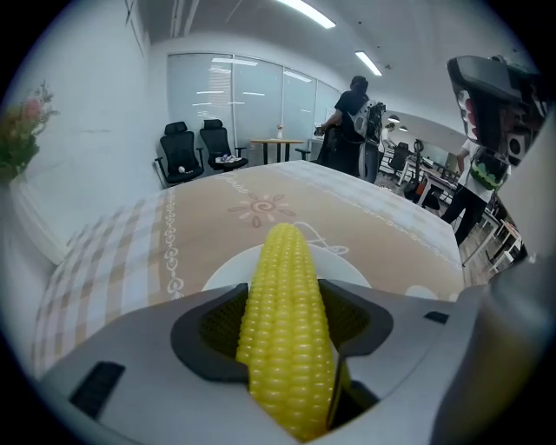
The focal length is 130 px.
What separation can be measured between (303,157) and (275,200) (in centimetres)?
160.9

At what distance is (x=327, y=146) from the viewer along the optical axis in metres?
1.280

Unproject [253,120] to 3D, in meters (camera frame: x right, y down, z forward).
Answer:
(-0.453, -1.838, 2.039)

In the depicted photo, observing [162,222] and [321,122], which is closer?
[162,222]

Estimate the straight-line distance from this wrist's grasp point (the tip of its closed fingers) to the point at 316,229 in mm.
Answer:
96

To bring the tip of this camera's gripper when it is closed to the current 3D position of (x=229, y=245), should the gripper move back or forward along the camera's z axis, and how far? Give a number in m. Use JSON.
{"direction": "forward", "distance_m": 0.047}

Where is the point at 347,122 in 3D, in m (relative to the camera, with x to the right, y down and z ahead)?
(0.666, -0.959, 1.012)

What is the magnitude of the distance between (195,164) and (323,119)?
10.899ft

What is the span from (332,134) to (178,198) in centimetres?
148.3

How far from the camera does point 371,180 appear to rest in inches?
48.29

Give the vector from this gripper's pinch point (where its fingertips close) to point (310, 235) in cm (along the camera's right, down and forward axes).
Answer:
(3.6, -3.4, 6.5)

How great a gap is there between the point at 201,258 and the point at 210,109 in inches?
97.54

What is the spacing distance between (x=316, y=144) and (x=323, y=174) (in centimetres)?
320.2

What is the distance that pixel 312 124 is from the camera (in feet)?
9.202

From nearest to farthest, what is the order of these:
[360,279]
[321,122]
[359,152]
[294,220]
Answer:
[360,279]
[294,220]
[359,152]
[321,122]

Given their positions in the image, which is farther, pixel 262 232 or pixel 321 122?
pixel 321 122

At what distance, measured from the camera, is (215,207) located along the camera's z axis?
0.749 feet

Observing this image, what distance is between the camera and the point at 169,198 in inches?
10.14

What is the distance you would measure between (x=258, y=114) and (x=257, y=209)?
8.787 feet

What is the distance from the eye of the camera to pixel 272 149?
2.511m

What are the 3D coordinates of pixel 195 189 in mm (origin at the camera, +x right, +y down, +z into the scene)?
(-209, -81, 296)

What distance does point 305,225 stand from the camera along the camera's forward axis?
19.1 cm

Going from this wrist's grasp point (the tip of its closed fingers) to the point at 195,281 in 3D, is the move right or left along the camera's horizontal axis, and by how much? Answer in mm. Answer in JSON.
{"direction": "left", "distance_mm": 93}

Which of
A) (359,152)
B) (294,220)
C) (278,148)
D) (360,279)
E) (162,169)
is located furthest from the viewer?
(278,148)

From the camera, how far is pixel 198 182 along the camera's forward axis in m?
0.329

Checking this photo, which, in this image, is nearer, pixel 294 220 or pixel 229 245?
pixel 229 245

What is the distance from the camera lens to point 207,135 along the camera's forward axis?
5.266 feet
